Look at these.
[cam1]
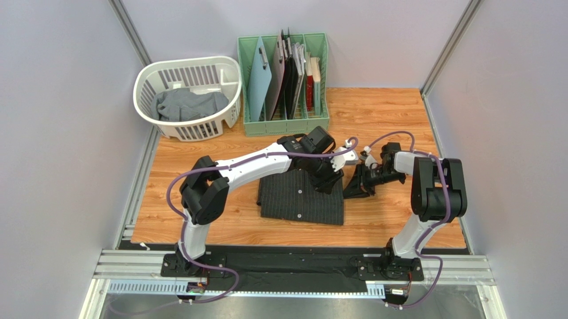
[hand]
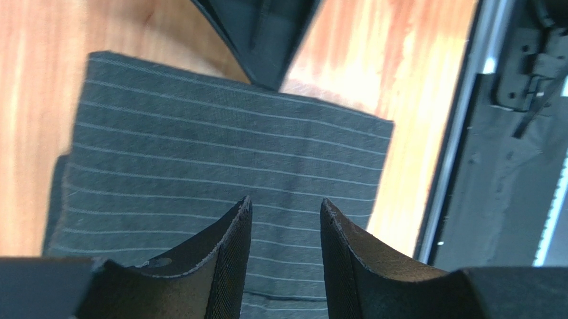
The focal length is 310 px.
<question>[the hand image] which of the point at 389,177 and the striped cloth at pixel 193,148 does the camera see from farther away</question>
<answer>the point at 389,177</answer>
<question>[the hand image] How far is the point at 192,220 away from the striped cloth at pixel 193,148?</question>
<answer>~0.051 m</answer>
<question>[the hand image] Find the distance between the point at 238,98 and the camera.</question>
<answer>~0.213 m</answer>
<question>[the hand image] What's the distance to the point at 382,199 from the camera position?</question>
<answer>~0.269 m</answer>
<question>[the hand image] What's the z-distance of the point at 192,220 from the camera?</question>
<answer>~0.219 m</answer>
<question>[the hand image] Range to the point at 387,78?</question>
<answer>~0.252 m</answer>
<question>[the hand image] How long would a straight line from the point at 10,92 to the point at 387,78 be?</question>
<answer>~0.268 m</answer>
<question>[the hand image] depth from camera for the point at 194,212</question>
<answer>~0.219 m</answer>
